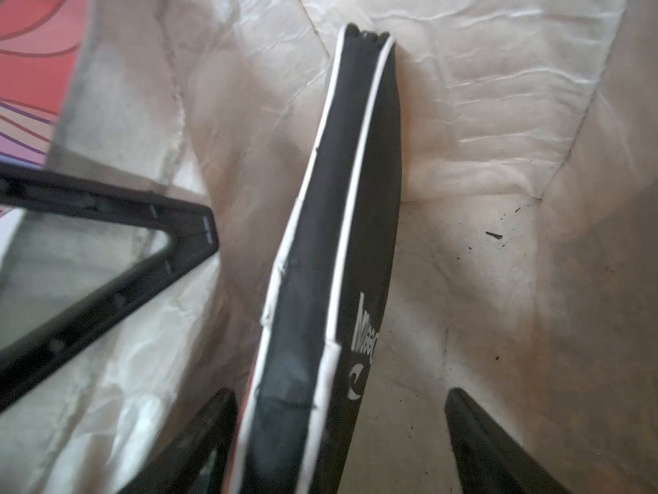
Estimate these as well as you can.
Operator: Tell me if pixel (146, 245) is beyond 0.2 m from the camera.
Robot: nope
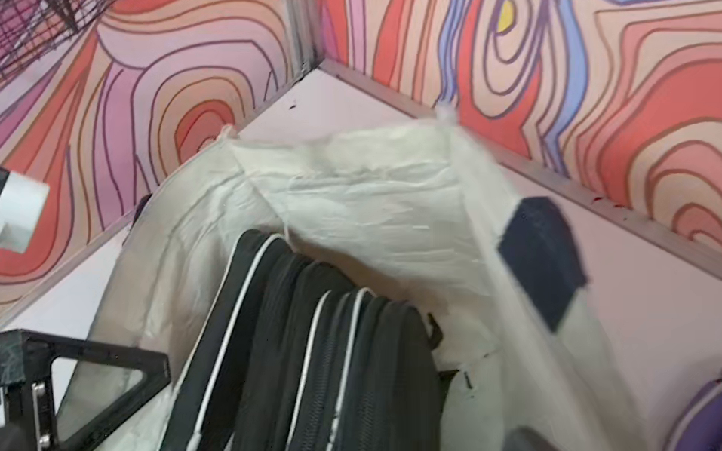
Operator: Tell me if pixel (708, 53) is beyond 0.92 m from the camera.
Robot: nope
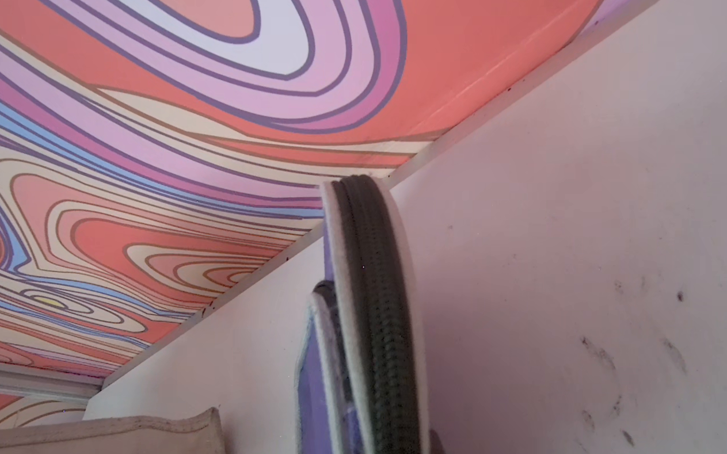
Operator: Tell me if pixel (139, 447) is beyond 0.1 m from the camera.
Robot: yep
